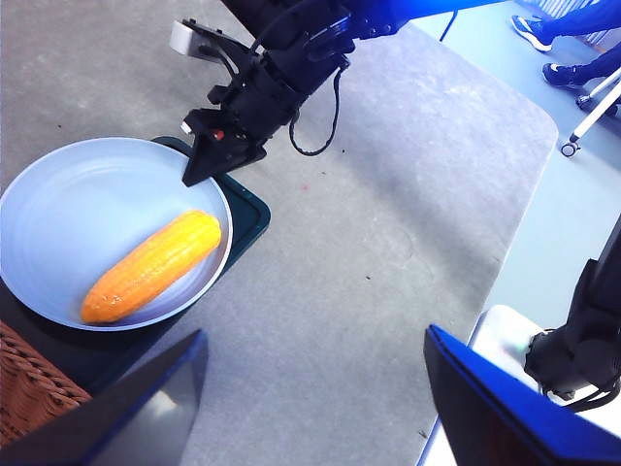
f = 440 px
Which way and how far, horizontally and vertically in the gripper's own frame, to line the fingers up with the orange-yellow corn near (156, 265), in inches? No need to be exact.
To center the orange-yellow corn near (156, 265) on the tool axis, the gripper moves 6 inches left and 4 inches down.
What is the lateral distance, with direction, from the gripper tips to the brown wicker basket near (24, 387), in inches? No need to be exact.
About 8 inches left, I think.
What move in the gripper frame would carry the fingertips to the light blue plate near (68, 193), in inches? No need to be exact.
The fingertips will meet the light blue plate near (68, 193) after a gripper-frame move of 10 inches left, 2 inches down and 13 inches forward.
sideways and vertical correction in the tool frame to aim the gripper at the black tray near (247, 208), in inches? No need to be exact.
To line the gripper up with the black tray near (247, 208) in its own frame, it should move 3 inches left and 3 inches down.
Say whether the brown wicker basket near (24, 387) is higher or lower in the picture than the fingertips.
The brown wicker basket near (24, 387) is lower in the picture.
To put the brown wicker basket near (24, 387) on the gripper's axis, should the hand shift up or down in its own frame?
For pointing at the brown wicker basket near (24, 387), the required vertical shift in the end effector's frame is down.
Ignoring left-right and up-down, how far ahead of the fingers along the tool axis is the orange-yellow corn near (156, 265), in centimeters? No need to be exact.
25 centimeters more.
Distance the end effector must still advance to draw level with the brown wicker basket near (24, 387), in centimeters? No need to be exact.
The brown wicker basket near (24, 387) is 14 centimeters ahead.
